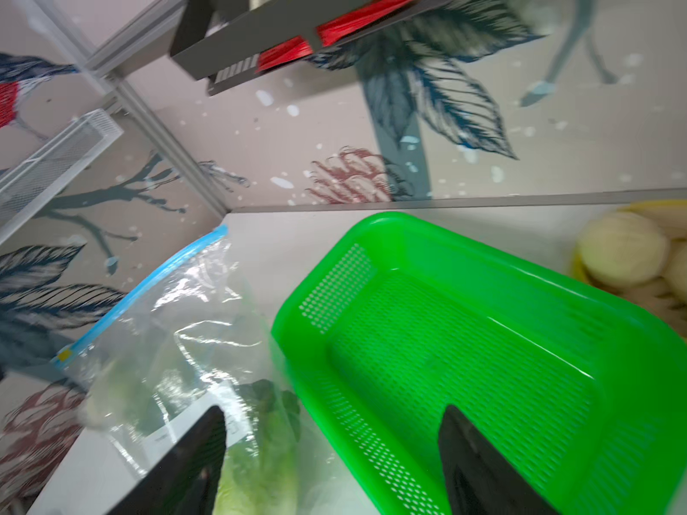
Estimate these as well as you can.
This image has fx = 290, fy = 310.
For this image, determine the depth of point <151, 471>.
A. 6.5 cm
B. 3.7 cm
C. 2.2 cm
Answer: A
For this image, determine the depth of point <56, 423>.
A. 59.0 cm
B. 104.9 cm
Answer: A
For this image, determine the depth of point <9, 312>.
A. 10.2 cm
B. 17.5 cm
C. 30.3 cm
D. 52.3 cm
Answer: D
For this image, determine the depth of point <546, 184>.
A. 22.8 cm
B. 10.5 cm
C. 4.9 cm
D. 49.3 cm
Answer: D
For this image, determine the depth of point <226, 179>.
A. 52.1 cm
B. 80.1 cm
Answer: B
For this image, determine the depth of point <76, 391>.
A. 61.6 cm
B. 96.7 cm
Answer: A
